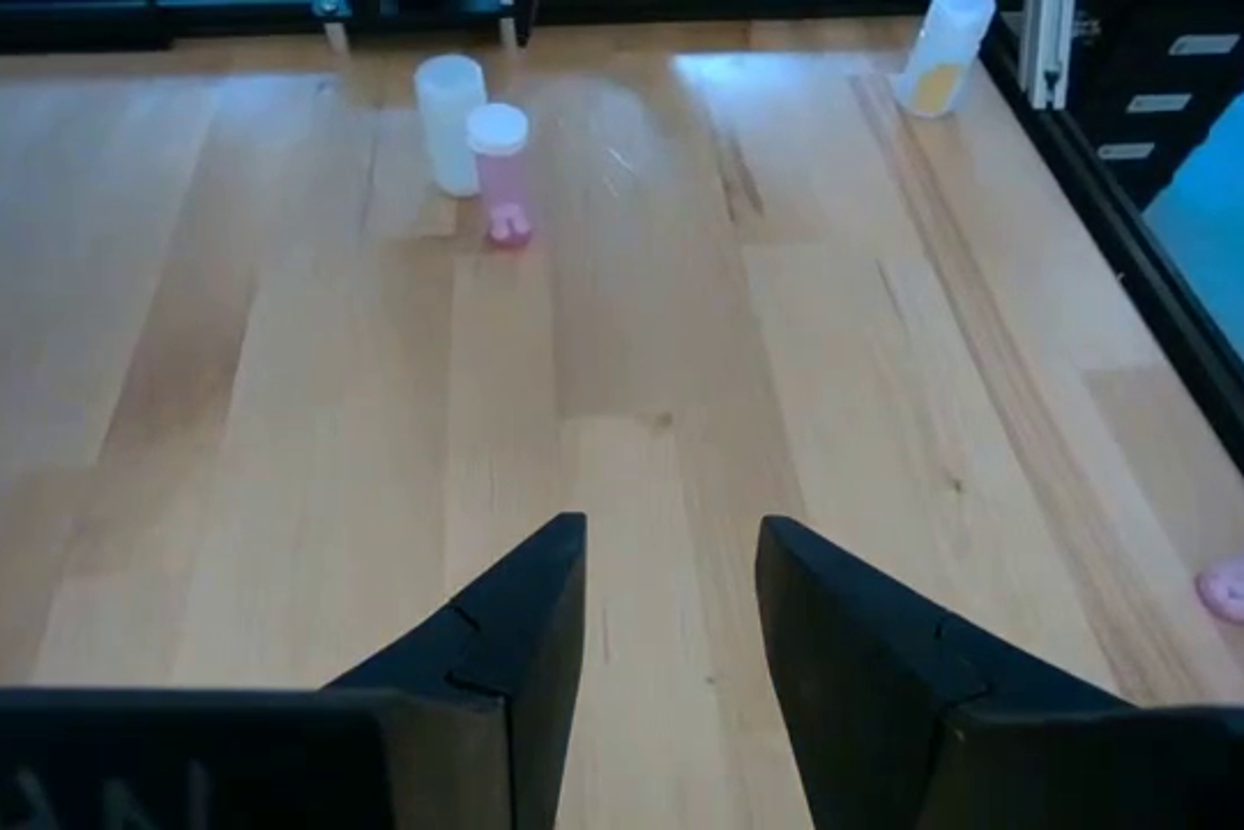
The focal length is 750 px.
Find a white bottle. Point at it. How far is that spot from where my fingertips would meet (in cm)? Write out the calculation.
Where the fingertips would meet: at (677, 552), depth ≈ 11.0 cm
White bottle: at (450, 77), depth ≈ 34.4 cm
Forward = object depth - fingertip depth = 34.4 - 11.0 = 23.4 cm
Right of the fingertips ≈ -8.3 cm
Down from the fingertips ≈ -17.9 cm
Distance = √(forward² + right² + down²) = √(23.4² + (-8.3)² + (-17.9)²) = 30.6 cm
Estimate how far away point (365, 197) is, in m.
0.388
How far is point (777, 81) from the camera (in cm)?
44.9
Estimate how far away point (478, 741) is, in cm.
5.2
